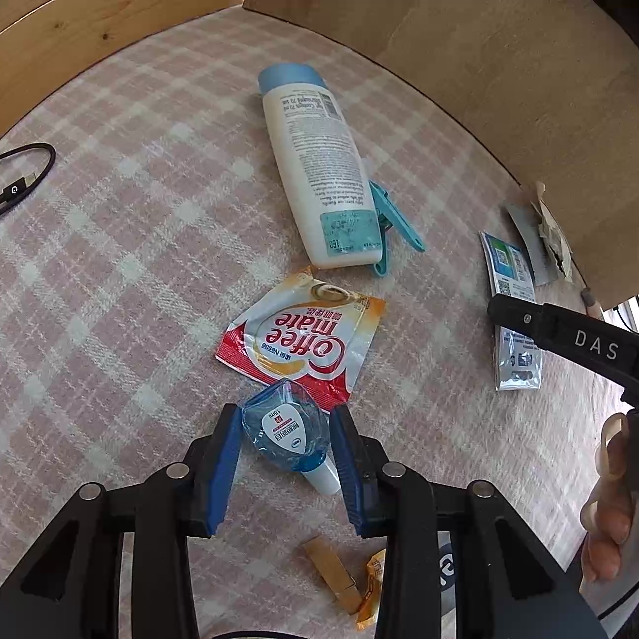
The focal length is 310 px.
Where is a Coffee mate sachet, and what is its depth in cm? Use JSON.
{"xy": [305, 338], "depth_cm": 13.9}
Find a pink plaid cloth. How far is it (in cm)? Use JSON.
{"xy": [104, 275], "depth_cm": 13.2}
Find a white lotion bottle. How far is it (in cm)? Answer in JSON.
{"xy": [320, 166], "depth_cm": 14.6}
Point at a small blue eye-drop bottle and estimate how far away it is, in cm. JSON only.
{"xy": [286, 433], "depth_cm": 11.6}
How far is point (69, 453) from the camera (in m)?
0.114
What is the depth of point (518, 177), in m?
0.229
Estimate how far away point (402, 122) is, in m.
0.196
